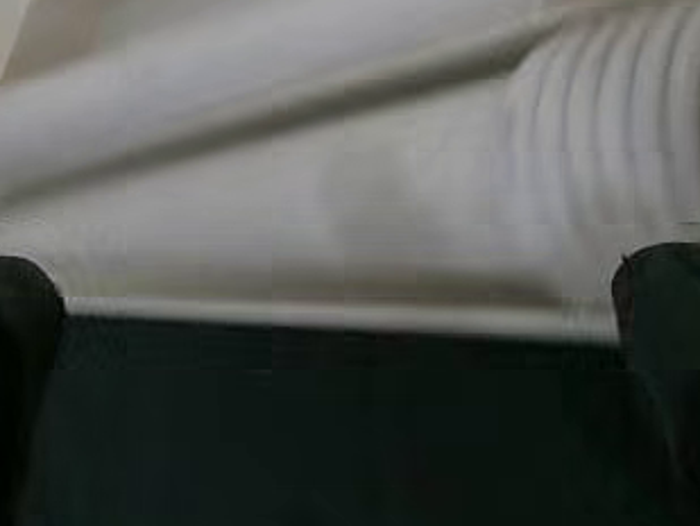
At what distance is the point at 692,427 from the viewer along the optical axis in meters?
0.087

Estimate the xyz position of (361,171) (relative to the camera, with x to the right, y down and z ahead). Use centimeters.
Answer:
(0.2, -1.9, 18.9)

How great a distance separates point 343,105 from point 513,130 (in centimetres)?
5.3

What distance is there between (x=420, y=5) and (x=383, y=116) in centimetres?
2.3

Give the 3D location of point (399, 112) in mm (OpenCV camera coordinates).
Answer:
(10, -29, 179)

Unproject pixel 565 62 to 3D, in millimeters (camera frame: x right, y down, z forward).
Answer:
(32, -30, 138)

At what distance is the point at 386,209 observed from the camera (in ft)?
0.596

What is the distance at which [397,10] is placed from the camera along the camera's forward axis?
0.588 ft

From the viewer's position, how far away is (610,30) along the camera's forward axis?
0.132 m

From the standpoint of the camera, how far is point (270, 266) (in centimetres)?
22.0

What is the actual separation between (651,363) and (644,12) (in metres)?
0.057

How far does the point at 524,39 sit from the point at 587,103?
0.93 inches

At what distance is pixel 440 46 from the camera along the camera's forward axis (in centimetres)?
16.6

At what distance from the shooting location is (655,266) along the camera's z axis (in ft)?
0.312

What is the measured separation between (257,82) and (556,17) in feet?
0.281

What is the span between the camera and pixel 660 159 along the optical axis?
116 mm

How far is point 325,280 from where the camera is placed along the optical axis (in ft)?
0.666
